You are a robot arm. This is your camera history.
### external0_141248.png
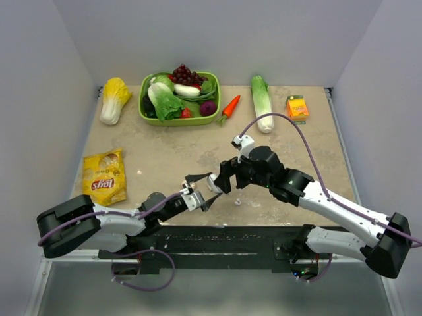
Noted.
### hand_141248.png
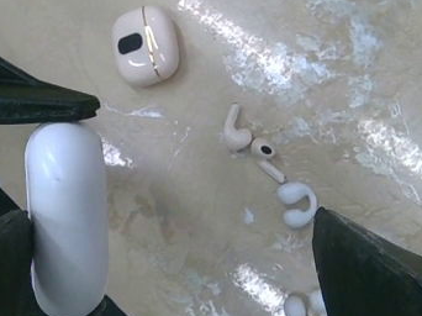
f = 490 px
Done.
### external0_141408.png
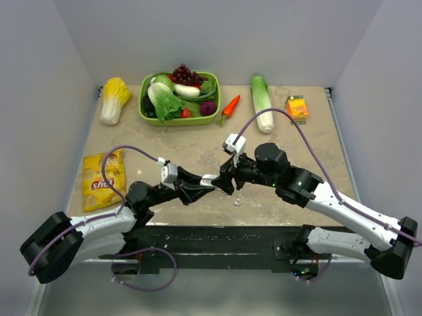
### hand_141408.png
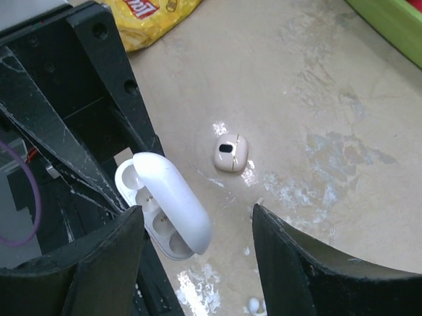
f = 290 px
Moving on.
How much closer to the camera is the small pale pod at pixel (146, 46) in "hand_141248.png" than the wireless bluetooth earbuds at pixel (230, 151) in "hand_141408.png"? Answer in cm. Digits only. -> 6.3
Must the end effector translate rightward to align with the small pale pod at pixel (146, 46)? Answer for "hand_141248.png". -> No
